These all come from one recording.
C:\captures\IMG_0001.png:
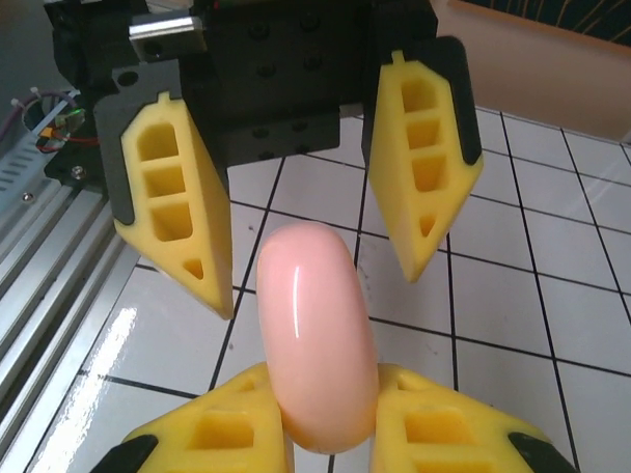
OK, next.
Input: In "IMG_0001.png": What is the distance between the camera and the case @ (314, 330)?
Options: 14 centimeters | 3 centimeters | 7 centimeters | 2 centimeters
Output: 7 centimeters
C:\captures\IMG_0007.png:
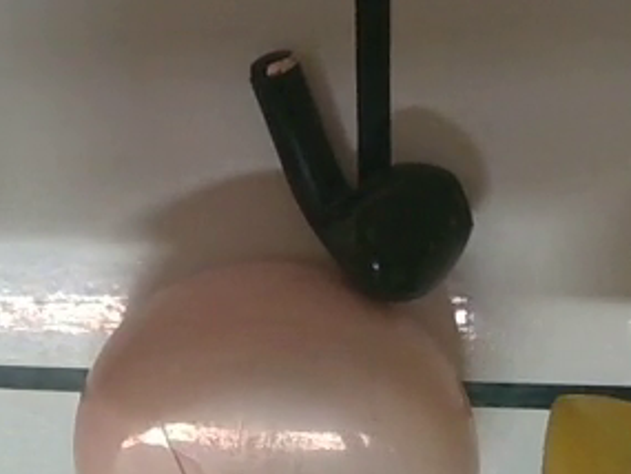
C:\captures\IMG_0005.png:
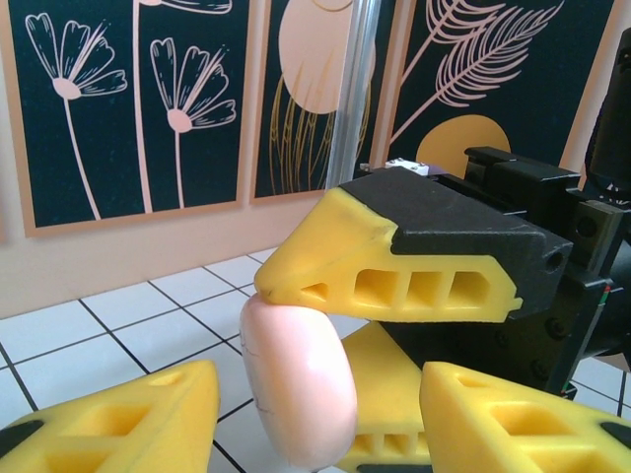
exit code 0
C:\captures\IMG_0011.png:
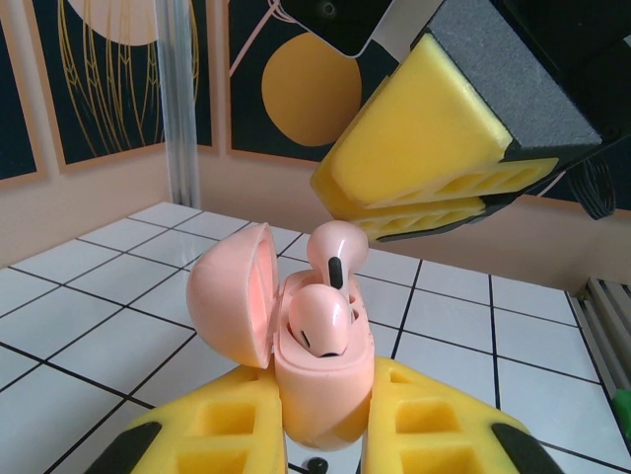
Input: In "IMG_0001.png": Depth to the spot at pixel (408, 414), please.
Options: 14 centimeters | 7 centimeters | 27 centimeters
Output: 7 centimeters
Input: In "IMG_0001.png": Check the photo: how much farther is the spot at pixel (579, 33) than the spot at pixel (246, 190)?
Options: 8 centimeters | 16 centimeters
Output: 16 centimeters
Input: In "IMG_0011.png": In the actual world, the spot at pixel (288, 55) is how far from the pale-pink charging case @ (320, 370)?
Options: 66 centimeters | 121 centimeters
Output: 66 centimeters
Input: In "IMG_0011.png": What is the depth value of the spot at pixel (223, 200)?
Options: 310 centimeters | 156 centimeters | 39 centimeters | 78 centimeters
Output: 78 centimeters
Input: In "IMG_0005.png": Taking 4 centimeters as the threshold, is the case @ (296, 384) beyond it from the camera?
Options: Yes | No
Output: Yes
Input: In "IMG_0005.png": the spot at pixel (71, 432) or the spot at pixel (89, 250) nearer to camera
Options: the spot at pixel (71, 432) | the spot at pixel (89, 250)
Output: the spot at pixel (71, 432)
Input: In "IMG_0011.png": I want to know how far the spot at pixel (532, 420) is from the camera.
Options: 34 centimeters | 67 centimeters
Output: 34 centimeters
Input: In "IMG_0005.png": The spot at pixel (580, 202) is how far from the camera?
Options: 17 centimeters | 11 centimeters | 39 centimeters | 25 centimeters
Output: 11 centimeters
